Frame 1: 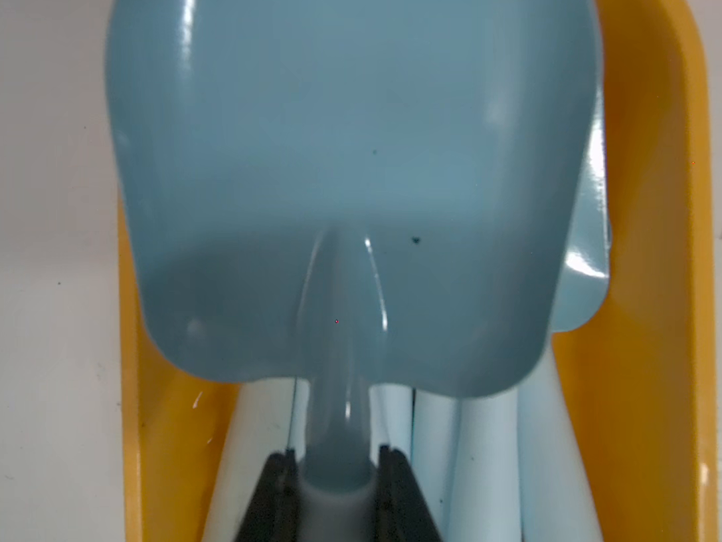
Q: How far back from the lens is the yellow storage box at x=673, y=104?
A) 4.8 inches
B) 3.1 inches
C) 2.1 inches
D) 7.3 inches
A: A) 4.8 inches
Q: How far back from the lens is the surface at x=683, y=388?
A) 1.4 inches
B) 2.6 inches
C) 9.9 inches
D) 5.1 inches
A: D) 5.1 inches
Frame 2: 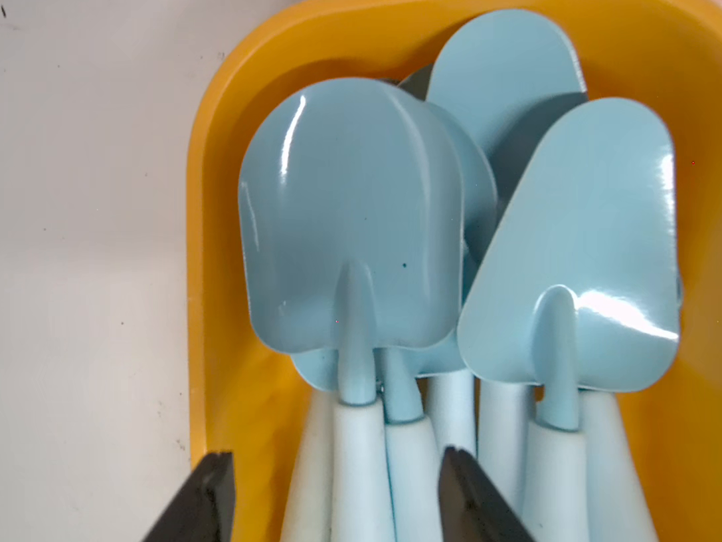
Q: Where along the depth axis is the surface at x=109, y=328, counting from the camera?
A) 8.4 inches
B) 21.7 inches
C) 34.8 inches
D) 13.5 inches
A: A) 8.4 inches
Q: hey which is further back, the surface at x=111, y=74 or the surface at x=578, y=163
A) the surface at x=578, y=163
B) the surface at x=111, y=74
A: B) the surface at x=111, y=74
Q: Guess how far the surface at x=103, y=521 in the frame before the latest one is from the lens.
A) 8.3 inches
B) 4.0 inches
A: A) 8.3 inches
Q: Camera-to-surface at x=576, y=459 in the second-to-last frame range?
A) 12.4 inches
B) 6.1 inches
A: B) 6.1 inches
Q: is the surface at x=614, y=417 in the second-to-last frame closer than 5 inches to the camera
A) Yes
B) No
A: B) No
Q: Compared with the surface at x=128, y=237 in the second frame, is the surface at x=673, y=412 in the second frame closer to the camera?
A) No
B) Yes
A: B) Yes
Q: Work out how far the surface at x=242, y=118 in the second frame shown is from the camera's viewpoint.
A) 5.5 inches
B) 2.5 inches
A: A) 5.5 inches
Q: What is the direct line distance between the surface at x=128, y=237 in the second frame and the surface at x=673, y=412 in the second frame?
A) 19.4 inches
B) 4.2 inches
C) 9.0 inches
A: C) 9.0 inches
